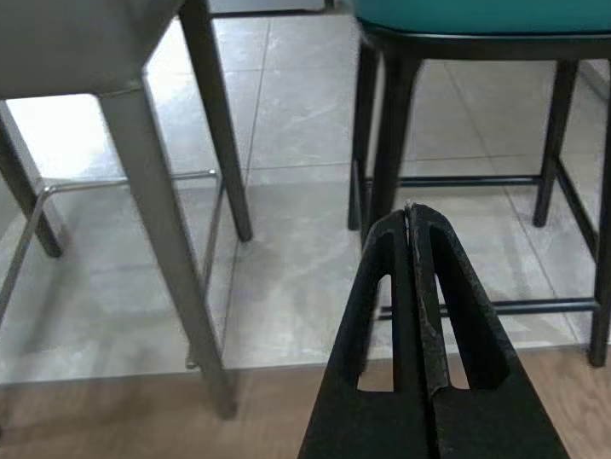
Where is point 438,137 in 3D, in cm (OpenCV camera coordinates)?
(35.5, -24.4, 143.7)

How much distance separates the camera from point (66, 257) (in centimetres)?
116.8

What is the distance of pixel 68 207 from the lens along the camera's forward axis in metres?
1.301

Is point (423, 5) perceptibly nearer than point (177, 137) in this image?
Yes

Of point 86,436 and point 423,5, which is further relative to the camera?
point 86,436

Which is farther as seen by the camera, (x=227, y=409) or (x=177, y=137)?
(x=177, y=137)

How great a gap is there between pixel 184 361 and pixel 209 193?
48.1 centimetres

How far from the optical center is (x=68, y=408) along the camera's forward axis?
34.87 inches

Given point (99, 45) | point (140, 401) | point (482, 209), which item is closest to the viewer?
point (99, 45)

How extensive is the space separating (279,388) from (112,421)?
0.257m

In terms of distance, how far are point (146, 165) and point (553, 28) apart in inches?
16.59

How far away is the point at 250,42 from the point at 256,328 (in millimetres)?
1359

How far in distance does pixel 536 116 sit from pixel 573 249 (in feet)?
1.864

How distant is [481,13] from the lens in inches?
19.86

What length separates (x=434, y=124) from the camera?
149.4 cm

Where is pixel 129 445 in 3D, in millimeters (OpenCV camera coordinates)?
(-257, 319, 826)

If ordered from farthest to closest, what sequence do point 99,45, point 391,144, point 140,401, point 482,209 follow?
point 482,209 > point 140,401 > point 391,144 > point 99,45

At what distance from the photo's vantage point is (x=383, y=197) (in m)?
0.698

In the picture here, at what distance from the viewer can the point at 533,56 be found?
53.9cm

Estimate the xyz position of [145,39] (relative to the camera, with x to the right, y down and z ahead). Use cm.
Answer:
(-14.5, -17.4, 52.5)

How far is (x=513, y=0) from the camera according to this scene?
49.2cm

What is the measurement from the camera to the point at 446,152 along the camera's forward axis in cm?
138.2

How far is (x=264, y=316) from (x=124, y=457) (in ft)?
1.040
